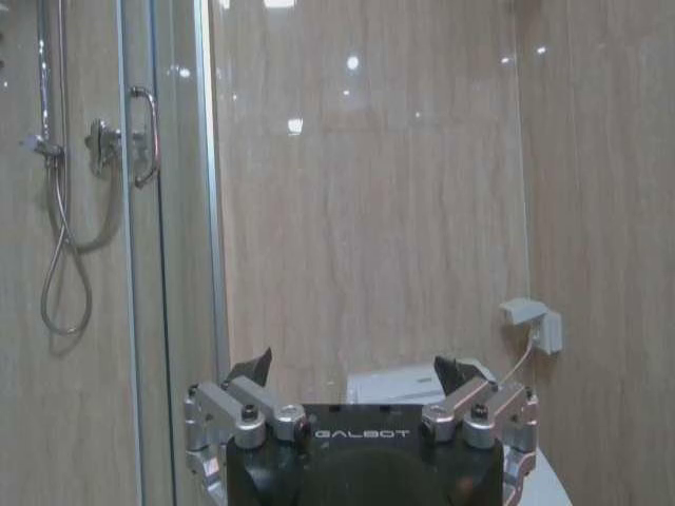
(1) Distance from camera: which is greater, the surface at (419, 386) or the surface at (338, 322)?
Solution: It's the surface at (338, 322).
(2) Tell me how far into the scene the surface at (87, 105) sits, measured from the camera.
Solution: Around 1.076m.
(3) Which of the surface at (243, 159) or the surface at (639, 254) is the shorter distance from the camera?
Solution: That's the surface at (639, 254).
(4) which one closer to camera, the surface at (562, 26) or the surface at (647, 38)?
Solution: The surface at (647, 38), by the look of it.
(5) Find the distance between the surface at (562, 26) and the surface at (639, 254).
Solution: Around 0.549m.
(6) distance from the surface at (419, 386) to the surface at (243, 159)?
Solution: I'd say 0.753m.
